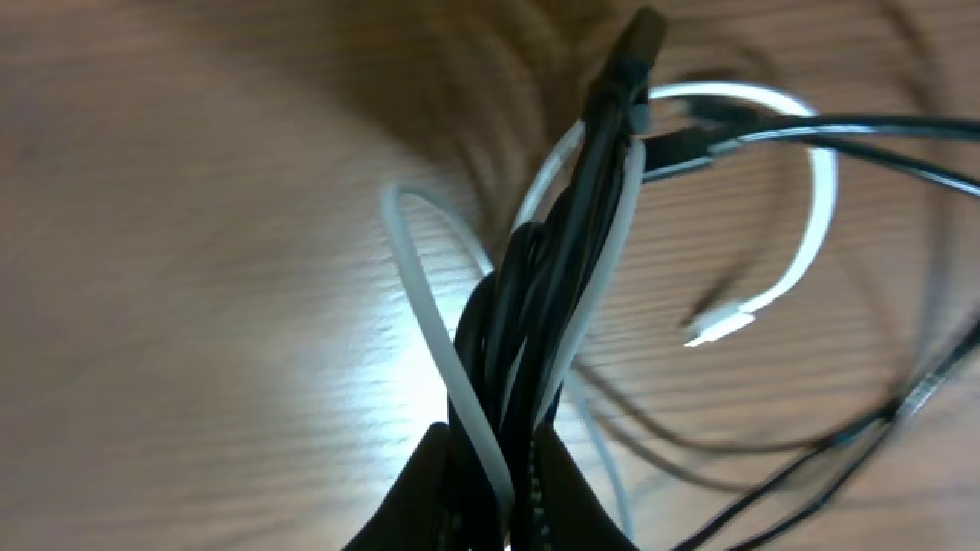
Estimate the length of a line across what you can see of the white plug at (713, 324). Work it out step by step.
Physical size ≈ 2.2 cm
Opposite edges: (690, 334), (745, 311)
Size in pixels = √((745 − 690)² + (334 − 311)²) = 60 px
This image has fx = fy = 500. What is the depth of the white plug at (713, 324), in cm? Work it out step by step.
Depth = focal length × physical size / size in pixels = 500 × 2.2 / 60 = 18.3 cm
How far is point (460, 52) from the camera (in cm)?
14.4
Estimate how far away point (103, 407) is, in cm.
17.0
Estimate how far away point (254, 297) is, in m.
0.163
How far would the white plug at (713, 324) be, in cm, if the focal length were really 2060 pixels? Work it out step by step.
Depth = focal length × physical size / size in pixels = 2060 × 2.2 / 60 = 75.5 cm
